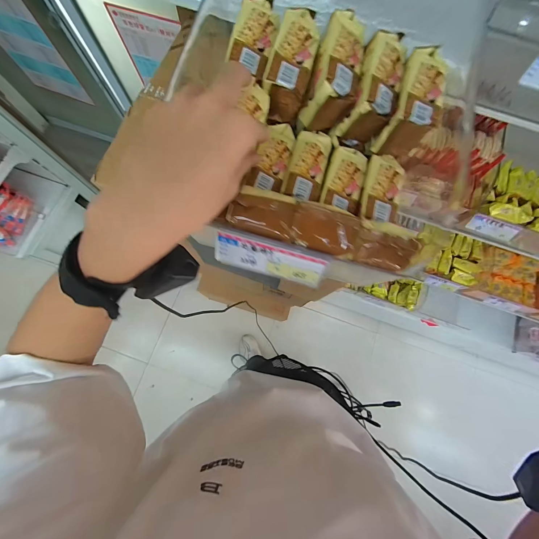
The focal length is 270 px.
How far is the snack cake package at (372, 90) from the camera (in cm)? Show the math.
Opposite edges: (401, 32), (352, 148)
Real span ≈ 13.8 cm
Span in the image = √((401 - 352)² + (148 - 32)²) = 126 px
Distance = focal length · real span / span in the image = 270 · 13.8 / 126 = 29.6 cm
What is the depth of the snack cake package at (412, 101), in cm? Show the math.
Opposite edges: (437, 47), (390, 155)
Real span ≈ 12.7 cm
Span in the image = √((437 - 390)² + (155 - 47)²) = 118 px
Distance = focal length · real span / span in the image = 270 · 12.7 / 118 = 29.1 cm
